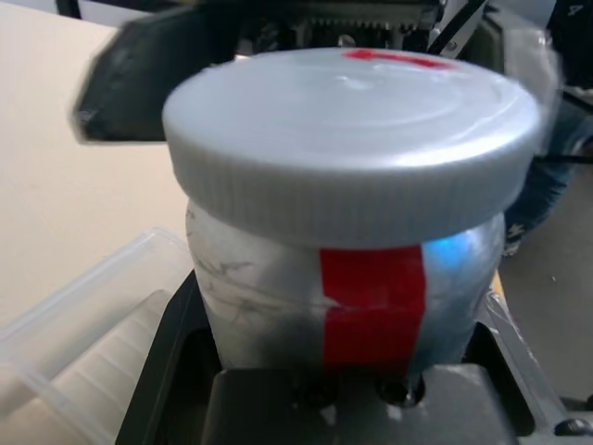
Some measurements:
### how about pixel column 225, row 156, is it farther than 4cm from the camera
Yes.

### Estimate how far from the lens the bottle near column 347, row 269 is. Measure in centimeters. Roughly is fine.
6cm.

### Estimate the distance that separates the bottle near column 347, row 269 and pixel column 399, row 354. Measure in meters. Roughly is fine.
0.02m.

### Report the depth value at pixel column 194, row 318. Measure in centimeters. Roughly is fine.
9cm.

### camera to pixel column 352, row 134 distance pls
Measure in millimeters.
54mm.

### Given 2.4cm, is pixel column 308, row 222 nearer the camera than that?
No.

